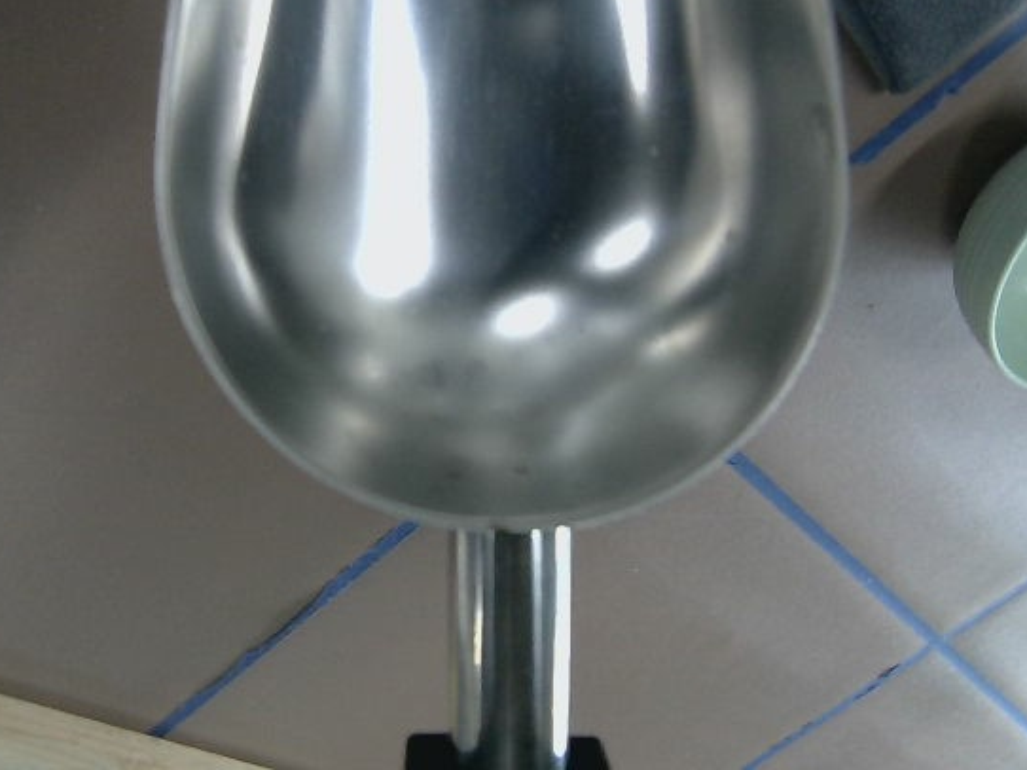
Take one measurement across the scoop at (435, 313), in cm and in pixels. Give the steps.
Physical size ~ 10.3 cm
Edge pixels: (182, 313), (821, 313)
Apparent size = 821 - 182 = 639 px
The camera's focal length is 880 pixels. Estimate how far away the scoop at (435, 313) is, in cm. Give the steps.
Distance = focal length * physical size / apparent size = 880 * 10.3 / 639 = 14.2 cm
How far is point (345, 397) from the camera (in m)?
0.130
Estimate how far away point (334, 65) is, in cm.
13.1
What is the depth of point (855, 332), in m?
0.434
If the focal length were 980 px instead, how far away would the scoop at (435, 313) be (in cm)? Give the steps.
Distance = focal length * physical size / apparent size = 980 * 10.3 / 639 = 15.8 cm
